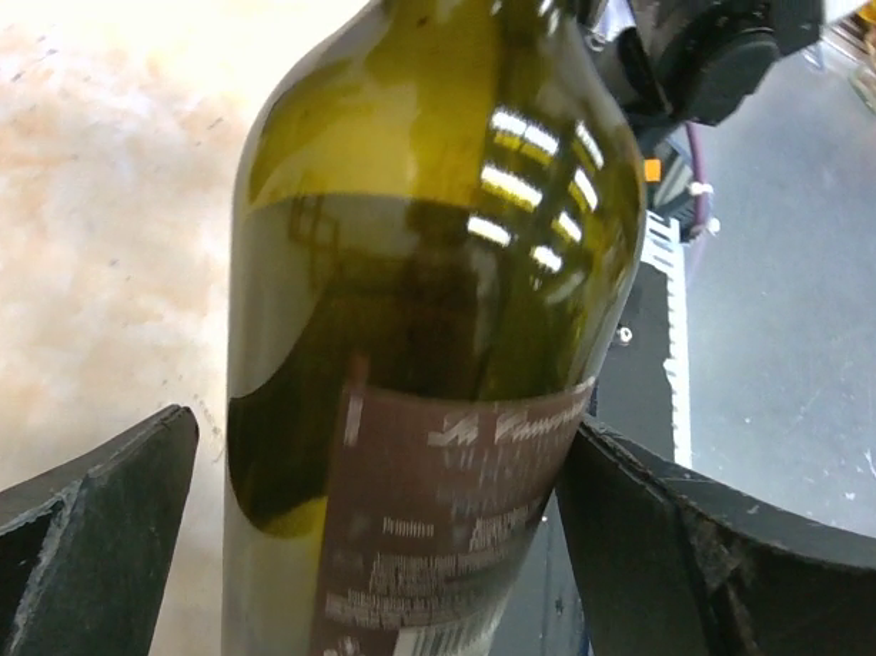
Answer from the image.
[request] how far is the hand from the bottle located at (441,198) at the finger tips
I need it in centimeters.
[reply] about 8 cm
